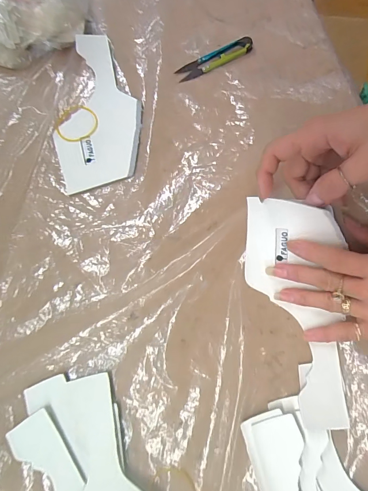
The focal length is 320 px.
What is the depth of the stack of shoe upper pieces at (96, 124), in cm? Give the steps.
Edge pixels: (103, 35), (86, 191)
Physical span: about 17.3 cm
Span in the image = sqrt((103 - 86)^2 + (191 - 35)^2) = 157 px
Distance from the camera = focal length * physical span / span in the image = 320 * 17.3 / 157 = 35.3 cm
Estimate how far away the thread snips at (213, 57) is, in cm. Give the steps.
Edge pixels: (176, 74), (251, 38)
Physical span: about 9.7 cm
Span in the image = sqrt((251 - 176)^2 + (74 - 38)^2) = 83 px
Distance from the camera = focal length * physical span / span in the image = 320 * 9.7 / 83 = 37.4 cm
